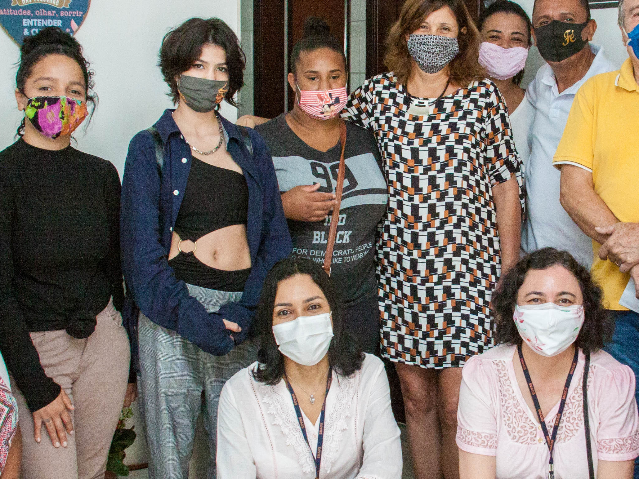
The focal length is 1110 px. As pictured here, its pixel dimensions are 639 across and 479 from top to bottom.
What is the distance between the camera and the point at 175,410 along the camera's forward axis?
292 cm

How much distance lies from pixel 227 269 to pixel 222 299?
0.25 feet

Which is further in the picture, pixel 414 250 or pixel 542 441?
pixel 414 250

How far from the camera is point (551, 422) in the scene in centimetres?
247

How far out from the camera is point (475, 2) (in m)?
4.31

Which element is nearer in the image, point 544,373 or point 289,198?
point 544,373

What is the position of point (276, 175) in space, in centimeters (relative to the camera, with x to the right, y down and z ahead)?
(-11, -17, 301)

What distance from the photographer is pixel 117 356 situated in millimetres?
2877

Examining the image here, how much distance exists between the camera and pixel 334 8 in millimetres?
5628

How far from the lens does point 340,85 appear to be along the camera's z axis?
297cm

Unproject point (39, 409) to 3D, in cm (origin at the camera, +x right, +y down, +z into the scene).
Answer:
(-65, 40, 270)

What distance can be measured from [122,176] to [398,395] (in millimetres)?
1631

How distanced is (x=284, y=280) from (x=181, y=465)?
0.69 m

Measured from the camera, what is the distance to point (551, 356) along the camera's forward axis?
8.15 ft

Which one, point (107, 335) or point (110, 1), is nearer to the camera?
point (107, 335)

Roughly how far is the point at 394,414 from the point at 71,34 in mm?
1573

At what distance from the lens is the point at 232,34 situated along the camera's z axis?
298 centimetres

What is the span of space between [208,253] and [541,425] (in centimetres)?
95

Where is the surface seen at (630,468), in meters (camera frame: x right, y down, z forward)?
(0.70, 0.52, 2.42)

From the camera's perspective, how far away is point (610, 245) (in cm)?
271

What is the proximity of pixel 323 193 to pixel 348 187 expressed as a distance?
0.07m
